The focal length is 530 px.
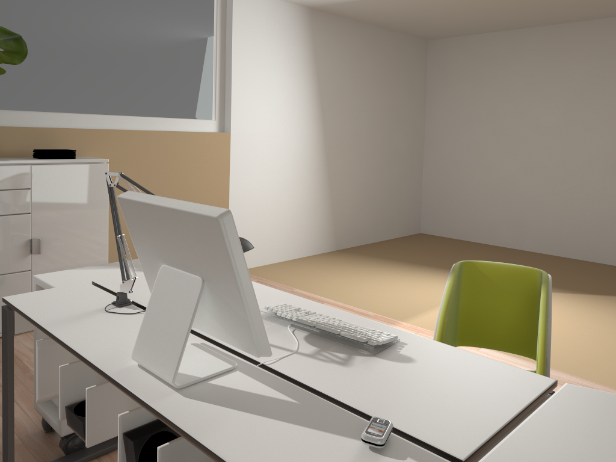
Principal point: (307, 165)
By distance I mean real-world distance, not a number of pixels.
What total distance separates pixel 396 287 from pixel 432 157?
296 cm

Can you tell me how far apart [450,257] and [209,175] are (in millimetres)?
2829

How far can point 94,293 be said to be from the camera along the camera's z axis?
6.34 feet

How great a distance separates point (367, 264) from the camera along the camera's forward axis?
5.42 meters

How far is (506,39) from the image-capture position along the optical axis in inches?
252

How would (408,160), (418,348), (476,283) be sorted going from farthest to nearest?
1. (408,160)
2. (476,283)
3. (418,348)

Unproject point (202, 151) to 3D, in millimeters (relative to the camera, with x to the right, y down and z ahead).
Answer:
(-932, -126, 4672)

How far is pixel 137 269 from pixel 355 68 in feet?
14.0

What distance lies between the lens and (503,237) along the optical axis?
6.49 meters

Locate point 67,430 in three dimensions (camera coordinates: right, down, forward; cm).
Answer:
(-94, 103, 206)

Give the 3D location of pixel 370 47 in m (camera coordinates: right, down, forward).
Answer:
(0.74, -1.40, 6.28)

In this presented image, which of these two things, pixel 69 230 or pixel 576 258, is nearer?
pixel 69 230

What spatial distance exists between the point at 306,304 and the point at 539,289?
0.88 meters

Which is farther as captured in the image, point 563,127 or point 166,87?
point 563,127

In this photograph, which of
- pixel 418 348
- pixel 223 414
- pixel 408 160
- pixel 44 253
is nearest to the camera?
pixel 223 414

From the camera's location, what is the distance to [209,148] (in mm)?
4722

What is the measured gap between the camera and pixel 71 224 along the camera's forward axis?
138 inches

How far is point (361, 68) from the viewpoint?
619 cm

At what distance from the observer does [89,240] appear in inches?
142

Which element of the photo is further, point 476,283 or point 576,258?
point 576,258

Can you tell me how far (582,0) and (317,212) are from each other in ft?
10.9

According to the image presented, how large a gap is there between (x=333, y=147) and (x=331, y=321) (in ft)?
14.2

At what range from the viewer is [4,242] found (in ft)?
10.6
